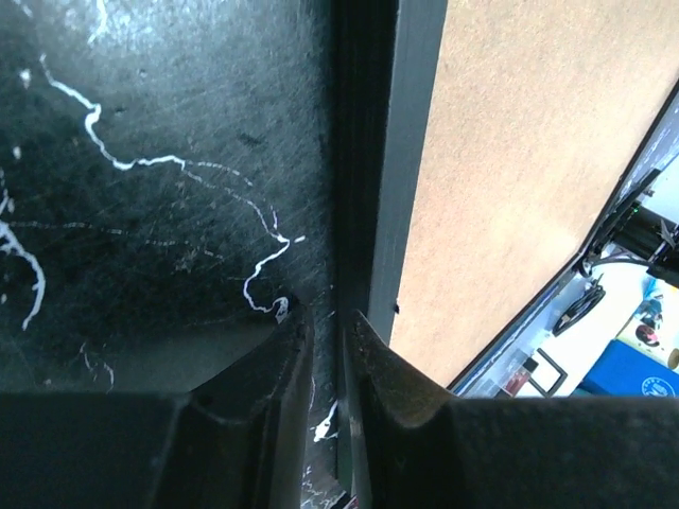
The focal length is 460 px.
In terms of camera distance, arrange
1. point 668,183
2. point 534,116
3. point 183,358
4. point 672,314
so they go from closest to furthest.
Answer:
1. point 183,358
2. point 534,116
3. point 668,183
4. point 672,314

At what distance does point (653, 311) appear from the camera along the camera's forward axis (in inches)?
104.47

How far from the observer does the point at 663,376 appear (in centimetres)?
248.4

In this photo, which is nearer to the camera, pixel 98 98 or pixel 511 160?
pixel 98 98

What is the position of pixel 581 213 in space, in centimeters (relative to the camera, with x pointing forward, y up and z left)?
(39.1, 3.5, -20.7)

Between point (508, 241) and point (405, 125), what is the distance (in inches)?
6.86

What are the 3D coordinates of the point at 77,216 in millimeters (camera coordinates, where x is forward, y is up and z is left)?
(75, 6, 43)

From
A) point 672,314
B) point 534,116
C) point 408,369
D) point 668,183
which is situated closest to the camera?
point 408,369

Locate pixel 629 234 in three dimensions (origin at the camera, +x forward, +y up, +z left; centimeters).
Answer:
(62.5, 2.7, -39.6)

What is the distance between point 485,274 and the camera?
27.0 centimetres

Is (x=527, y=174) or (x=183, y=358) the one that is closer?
(x=183, y=358)

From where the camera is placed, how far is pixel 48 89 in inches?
2.41

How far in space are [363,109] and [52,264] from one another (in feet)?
0.234

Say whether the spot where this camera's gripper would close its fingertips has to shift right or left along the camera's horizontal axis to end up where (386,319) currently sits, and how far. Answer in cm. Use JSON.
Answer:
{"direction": "right", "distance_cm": 2.3}

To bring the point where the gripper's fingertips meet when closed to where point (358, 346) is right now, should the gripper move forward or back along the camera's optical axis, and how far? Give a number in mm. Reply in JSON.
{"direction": "back", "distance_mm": 44}

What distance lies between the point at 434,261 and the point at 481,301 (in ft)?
0.379

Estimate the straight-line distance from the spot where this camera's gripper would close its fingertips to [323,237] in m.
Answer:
0.029

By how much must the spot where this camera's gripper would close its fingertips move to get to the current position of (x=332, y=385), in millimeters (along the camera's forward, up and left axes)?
(59, -40, -1)

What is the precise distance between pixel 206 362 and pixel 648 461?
114 mm

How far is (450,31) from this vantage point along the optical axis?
0.371ft

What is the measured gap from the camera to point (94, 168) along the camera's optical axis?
72 mm

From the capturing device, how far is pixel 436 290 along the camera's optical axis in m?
0.219

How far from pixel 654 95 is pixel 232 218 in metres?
0.358

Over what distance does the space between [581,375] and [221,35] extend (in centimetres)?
283.7

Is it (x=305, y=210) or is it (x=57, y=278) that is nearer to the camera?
(x=57, y=278)

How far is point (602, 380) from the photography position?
2.519m

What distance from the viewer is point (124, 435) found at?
0.102ft
